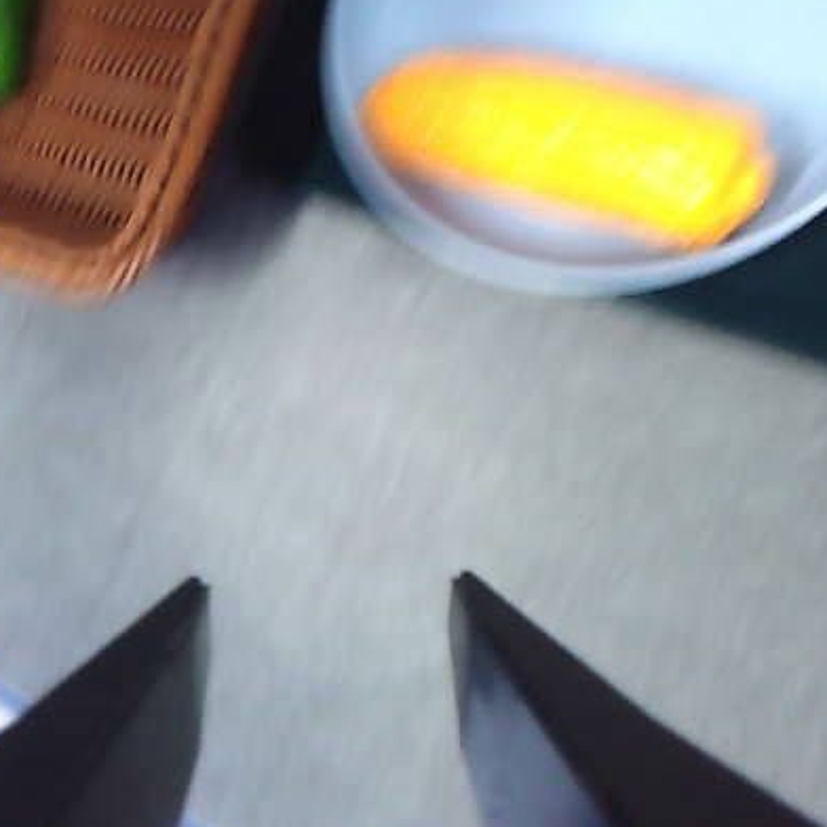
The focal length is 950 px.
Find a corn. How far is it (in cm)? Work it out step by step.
Pixel: (661, 163)
Opposite edges: (380, 83), (765, 194)
Size in the image = √((765 − 380)² + (194 − 83)²) = 401 px
Physical size ≈ 13.2 cm
Distance = focal length × physical size ÷ size in the image = 950 × 13.2 ÷ 401 = 31.3 cm
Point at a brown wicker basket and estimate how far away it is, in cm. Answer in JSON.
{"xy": [70, 190], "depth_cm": 41.8}
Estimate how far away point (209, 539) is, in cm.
37.1
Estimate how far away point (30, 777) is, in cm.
7.5
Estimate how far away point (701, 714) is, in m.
0.30
